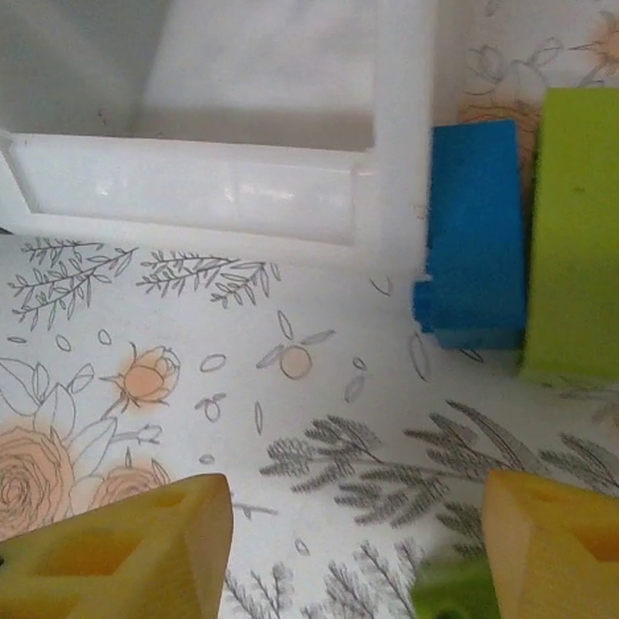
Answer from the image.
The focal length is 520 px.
- Would a leftward sideways sweep of the gripper, in the camera's view, be the direction that could clip the lime green brick at pixel <591, 199>?
- No
- Someone sharing the camera's viewpoint is told to glance toward the lime green brick at pixel <591, 199>. With 12 o'clock straight ahead, should they glance nearer 9 o'clock or 3 o'clock?
- 3 o'clock
